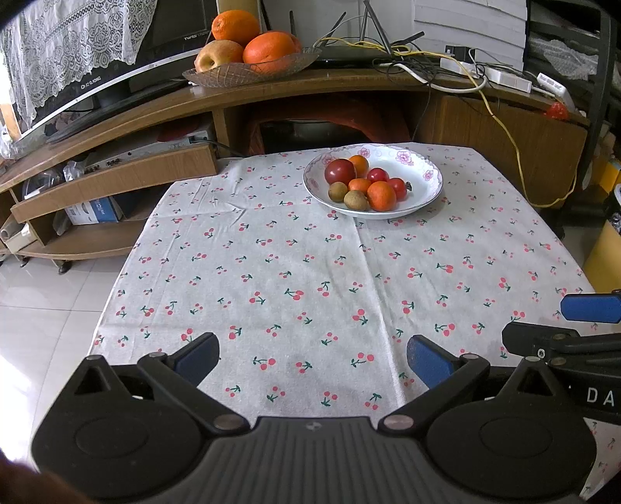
Point to the cherry-print cloth. If it isn't there, say "can't see it".
(310, 271)
Give the pixel coordinates of a white floral bowl. If it isn't there, say "can't see it".
(425, 178)
Give me the range from the camera to the wooden TV stand at (132, 121). If it isn't there, say "can't see it".
roughly 367 mm
From this vantage point, how far off is pixel (99, 254)?
roughly 572 mm
Can you see a dark red plum?
yes
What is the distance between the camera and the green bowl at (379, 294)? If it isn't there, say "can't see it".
can't see it
